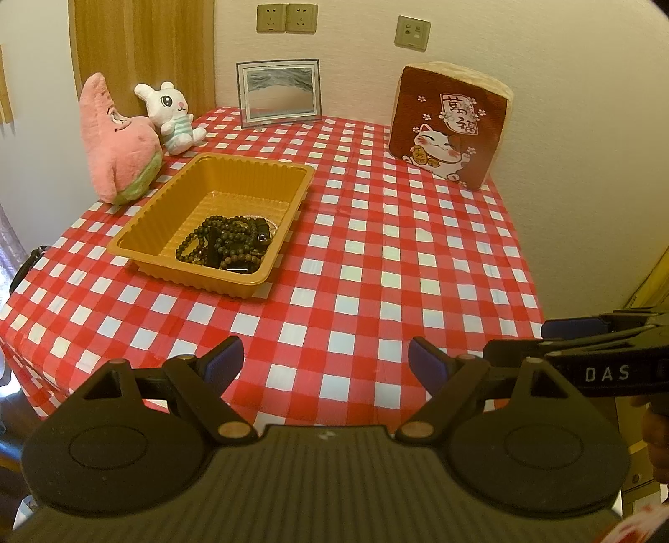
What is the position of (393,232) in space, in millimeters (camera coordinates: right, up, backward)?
(106, 50, -482)

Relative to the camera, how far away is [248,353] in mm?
312

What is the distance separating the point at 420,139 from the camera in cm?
61.1

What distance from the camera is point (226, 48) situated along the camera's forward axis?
0.72 metres

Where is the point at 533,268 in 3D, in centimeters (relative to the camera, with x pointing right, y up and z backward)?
(81.4, -1.5, -103.1)

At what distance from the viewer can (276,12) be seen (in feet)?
2.08

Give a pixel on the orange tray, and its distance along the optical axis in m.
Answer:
(167,209), 0.414 m

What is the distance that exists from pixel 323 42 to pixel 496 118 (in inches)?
19.89

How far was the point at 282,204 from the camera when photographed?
512 mm

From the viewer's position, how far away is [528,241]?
37.67 inches

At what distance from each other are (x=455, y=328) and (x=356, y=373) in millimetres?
141

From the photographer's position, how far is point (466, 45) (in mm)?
606

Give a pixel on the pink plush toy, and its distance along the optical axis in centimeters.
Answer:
[117,142], 39.9 centimeters

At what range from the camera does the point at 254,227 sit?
0.38 meters

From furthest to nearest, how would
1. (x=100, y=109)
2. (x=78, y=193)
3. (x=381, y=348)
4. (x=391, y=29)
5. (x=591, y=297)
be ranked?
1. (x=591, y=297)
2. (x=391, y=29)
3. (x=78, y=193)
4. (x=100, y=109)
5. (x=381, y=348)

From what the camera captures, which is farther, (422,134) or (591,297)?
(591,297)

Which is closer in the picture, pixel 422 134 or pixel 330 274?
pixel 330 274

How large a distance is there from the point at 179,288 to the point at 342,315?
0.678 ft

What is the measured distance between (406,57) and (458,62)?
143mm
